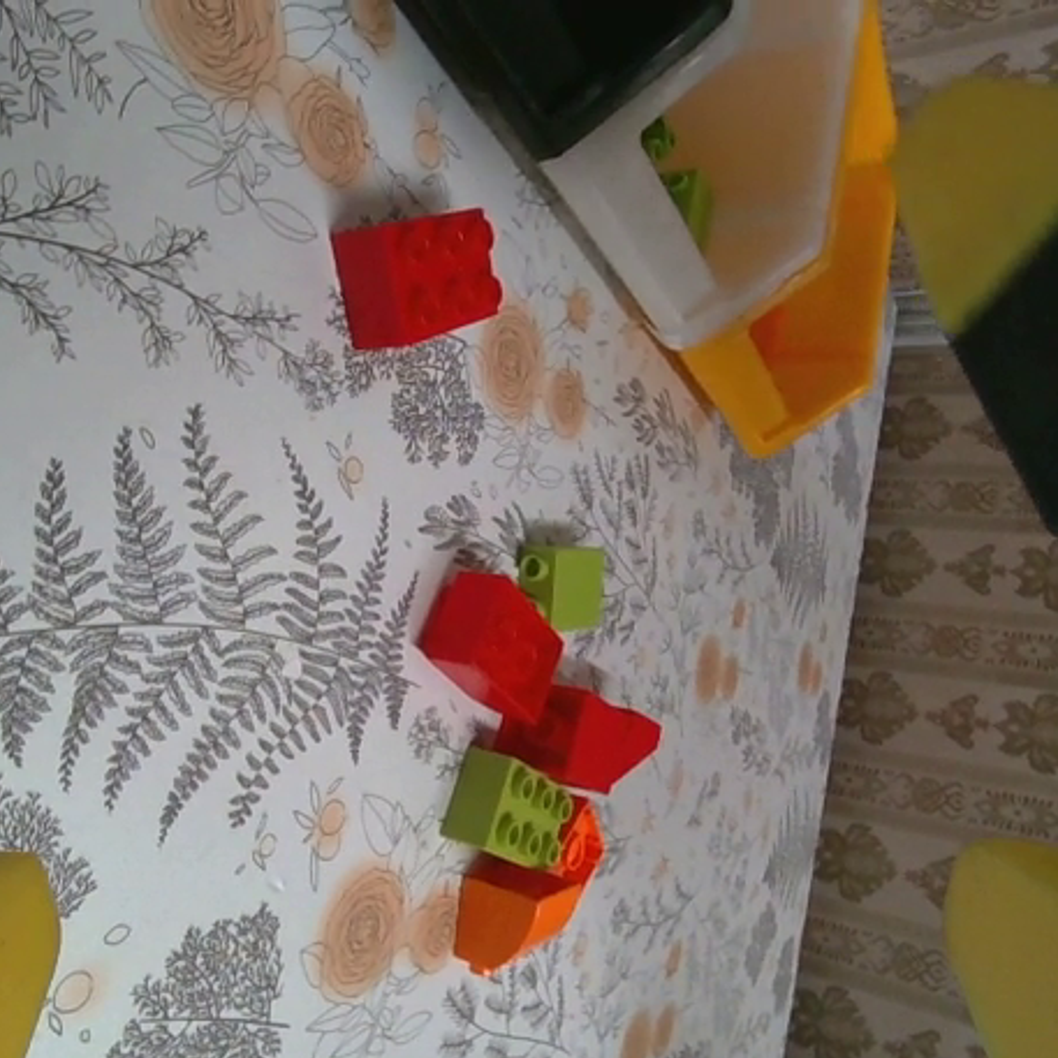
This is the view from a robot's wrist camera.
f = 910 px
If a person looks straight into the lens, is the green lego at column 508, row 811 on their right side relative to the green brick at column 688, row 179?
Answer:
yes
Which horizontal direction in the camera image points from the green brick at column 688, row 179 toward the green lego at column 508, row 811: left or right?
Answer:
left
